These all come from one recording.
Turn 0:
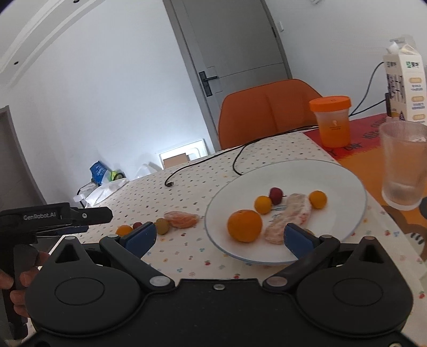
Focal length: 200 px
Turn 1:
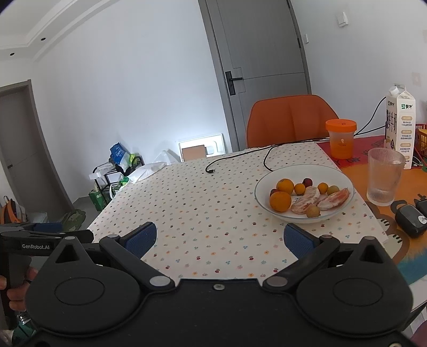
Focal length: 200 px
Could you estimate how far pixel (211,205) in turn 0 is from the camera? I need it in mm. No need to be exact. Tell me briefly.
Around 274 mm.
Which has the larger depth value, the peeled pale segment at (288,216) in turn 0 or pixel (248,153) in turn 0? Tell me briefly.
Pixel (248,153) in turn 0 sits farther back.
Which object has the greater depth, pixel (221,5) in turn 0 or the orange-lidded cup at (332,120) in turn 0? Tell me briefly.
pixel (221,5) in turn 0
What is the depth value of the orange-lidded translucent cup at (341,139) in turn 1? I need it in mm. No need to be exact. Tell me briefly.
Roughly 499 mm.
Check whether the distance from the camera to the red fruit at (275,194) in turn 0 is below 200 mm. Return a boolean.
false
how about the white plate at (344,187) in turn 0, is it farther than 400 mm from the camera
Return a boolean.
false
